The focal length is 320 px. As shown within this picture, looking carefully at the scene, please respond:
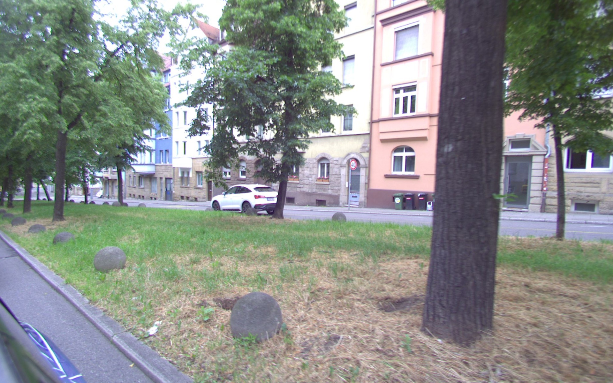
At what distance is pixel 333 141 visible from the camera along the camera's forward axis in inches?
856

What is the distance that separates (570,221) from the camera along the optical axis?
11.6m

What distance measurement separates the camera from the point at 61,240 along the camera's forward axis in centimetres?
788

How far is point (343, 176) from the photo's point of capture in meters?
21.2

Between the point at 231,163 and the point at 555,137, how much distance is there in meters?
13.8

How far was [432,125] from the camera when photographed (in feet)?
56.7

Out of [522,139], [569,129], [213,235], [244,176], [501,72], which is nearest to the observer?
[501,72]

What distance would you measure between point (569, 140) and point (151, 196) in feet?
139

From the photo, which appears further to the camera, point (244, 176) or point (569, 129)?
point (244, 176)

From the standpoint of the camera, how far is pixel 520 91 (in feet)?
16.7

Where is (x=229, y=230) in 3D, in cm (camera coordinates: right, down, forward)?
(-179, 97, 788)

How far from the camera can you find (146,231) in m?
8.14

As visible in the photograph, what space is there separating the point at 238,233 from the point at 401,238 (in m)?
3.49

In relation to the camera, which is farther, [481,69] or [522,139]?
[522,139]

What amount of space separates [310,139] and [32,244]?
754 cm

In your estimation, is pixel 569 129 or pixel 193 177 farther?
pixel 193 177

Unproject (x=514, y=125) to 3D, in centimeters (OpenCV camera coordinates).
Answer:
(152, -45, 227)

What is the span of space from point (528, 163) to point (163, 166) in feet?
122

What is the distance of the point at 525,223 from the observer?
10930 millimetres

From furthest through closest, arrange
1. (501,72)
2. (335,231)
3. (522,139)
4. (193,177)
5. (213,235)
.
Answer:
(193,177)
(522,139)
(335,231)
(213,235)
(501,72)

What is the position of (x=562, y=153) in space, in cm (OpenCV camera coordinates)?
(1116, -152, 1366)

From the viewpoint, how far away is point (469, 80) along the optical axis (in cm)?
231

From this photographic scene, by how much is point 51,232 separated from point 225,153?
569 cm
